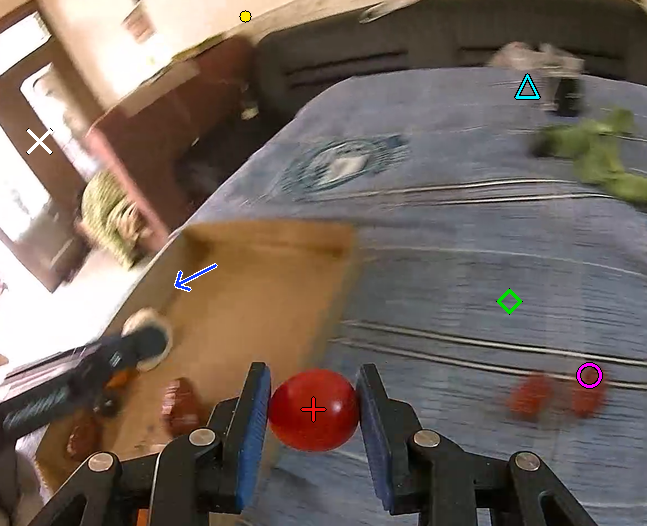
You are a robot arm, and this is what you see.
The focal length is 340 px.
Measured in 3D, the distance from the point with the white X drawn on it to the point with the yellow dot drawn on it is 87.7 inches.
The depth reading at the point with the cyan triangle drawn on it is 15.8 inches.
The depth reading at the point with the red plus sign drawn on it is 4.1 inches.
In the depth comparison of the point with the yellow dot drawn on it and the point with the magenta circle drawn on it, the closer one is the point with the magenta circle drawn on it.
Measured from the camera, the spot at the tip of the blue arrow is 13.3 inches away.
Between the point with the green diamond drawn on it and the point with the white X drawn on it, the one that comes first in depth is the point with the green diamond drawn on it.
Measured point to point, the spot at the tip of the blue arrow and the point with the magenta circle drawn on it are 14.3 inches apart.
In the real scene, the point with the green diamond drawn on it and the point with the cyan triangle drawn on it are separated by 15.9 inches, point to point.
